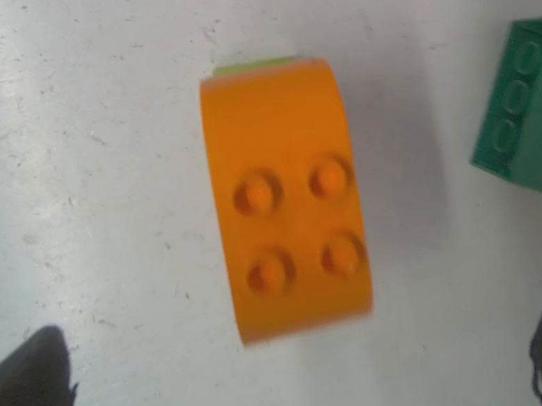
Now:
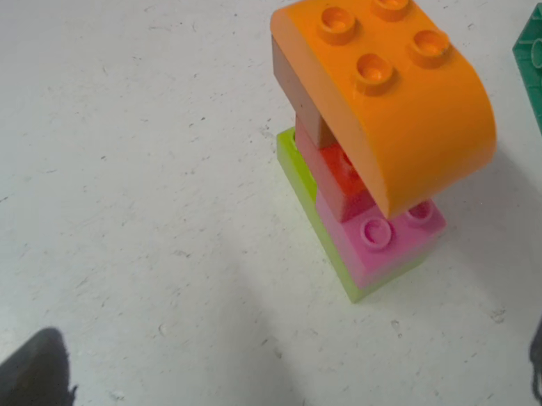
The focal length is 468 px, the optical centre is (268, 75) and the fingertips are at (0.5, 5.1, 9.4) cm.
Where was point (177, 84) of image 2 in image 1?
out of view
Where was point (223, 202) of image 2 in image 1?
[148, 101]
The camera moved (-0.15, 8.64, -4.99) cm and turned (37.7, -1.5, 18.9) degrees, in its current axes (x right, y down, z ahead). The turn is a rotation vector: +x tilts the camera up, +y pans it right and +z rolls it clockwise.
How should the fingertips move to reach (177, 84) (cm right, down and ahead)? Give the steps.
Match in image 1: out of view, so can't triangulate
Estimated depth ≈ 22.1 cm
Right of the camera = (x - centre x) * depth / focal length = (177 - 268) * 22.1 / 468 = -4.3 cm
Down from the camera = (y - centre y) * depth / focal length = (84 - 75) * 22.1 / 468 = 0.4 cm
From the fingertips = (right, down, depth) - fingertips = (-4.3, 0.4, 22.1) - (0.5, 5.1, 9.4) = (-4.8, -4.7, 12.7) cm
Between the fingers? no
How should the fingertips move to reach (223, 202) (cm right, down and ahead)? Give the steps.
Match in image 1: (148, 101)
Lens distortion: small
With the camera's turn undone = (148, 101) rotated by (-37.7, 1.5, -18.9) degrees = (205, 529)
Parallax in y = 529 - 202 = 327 px
Pixels from centre = 529 - 75 = 454 px
Depth = (focal length * move down - pixels from centre * move ahead) / parallax = (468 * 8.64 - 454 * (-4.99)) / 327 = (4043.52 - (-2265.46)) / 327 = 6308.98 / 327 = 19.3 cm
Right of the camera ≈ -1.9 cm
Down from the camera ≈ 4.9 cm
From the fingertips = (right, down, depth) - fingertips = (-1.9, 4.9, 19.3) - (0.5, 5.1, 9.4) = (-2.4, -0.2, 9.9) cm
Between the fingers? no
